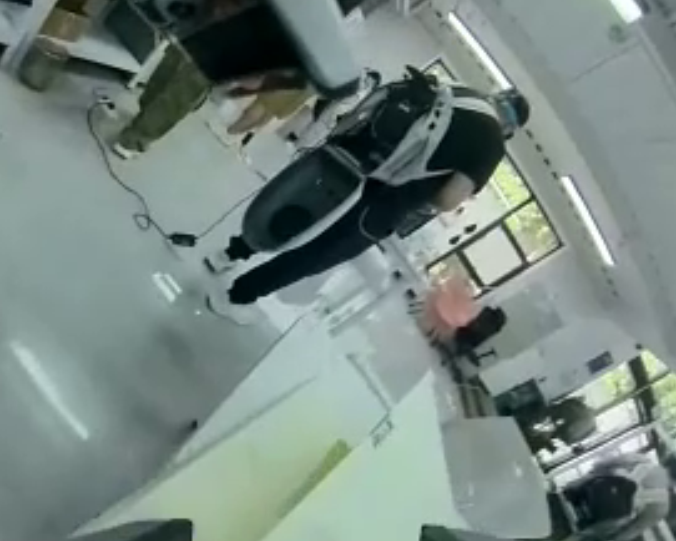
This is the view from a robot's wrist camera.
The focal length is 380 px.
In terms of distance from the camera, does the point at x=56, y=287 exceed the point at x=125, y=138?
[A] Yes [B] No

[B] No

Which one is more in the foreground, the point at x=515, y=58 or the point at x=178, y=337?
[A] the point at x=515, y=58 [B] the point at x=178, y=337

[B] the point at x=178, y=337

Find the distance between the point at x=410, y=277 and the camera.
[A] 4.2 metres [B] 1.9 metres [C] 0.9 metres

[B] 1.9 metres

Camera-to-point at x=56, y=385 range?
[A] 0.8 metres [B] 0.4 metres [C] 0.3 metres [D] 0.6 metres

[A] 0.8 metres

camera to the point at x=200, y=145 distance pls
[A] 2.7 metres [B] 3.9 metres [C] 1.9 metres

[A] 2.7 metres

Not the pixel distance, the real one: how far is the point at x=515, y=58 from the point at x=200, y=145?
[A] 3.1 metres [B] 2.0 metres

[A] 3.1 metres

